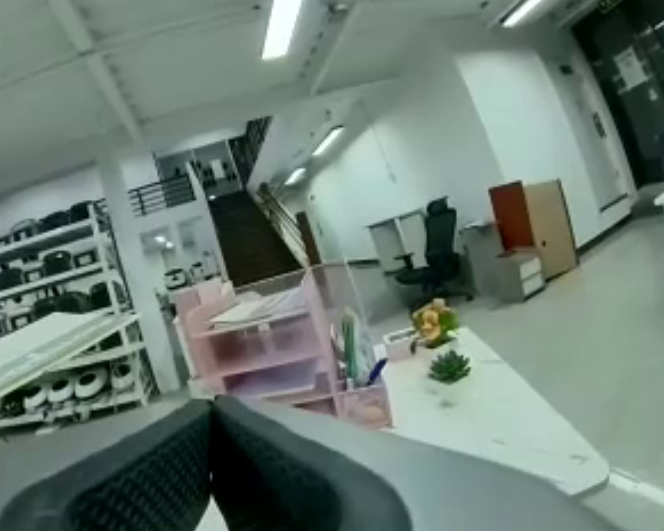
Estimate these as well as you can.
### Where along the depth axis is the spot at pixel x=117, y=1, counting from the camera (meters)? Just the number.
1.463

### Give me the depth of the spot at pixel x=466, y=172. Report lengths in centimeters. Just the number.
373.9

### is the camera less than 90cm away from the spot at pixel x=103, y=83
no

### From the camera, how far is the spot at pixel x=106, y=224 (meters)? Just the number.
2.865

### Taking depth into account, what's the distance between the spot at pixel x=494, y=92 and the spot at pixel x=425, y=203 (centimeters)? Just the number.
156.4

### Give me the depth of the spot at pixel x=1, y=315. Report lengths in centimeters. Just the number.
235.0

